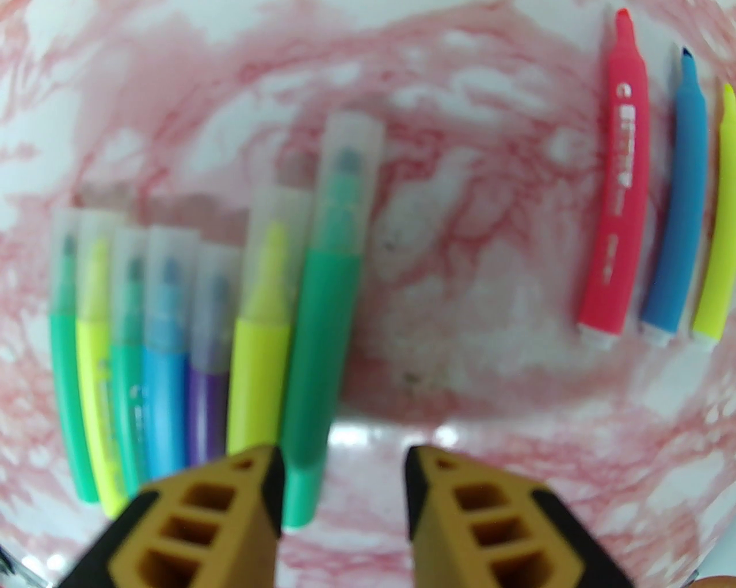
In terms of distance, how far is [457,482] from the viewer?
72 mm

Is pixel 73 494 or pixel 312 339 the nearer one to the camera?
pixel 312 339

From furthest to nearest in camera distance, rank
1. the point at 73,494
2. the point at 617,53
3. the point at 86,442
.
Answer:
the point at 73,494 > the point at 86,442 > the point at 617,53

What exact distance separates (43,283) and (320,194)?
117 millimetres

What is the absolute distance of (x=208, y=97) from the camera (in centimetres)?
9.8

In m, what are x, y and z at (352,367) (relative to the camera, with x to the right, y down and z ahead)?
(-0.004, 0.022, 0.112)

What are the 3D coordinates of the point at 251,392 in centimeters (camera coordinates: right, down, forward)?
(-3.2, 2.7, 10.0)

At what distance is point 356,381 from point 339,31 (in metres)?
0.106

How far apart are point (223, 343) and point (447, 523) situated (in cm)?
7.4

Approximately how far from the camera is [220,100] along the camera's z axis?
0.321 ft

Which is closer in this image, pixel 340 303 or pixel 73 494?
pixel 340 303

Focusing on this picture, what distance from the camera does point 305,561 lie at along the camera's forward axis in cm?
13.0

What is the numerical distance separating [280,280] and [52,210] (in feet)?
0.328

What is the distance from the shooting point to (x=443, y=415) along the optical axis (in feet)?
0.379

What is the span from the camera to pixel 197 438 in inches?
4.08

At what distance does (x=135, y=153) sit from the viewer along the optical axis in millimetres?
100

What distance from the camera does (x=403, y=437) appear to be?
117mm

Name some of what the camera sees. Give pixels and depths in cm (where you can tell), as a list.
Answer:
- long green marker (320, 344): 9.8 cm
- translucent clear pen cap (347, 177)
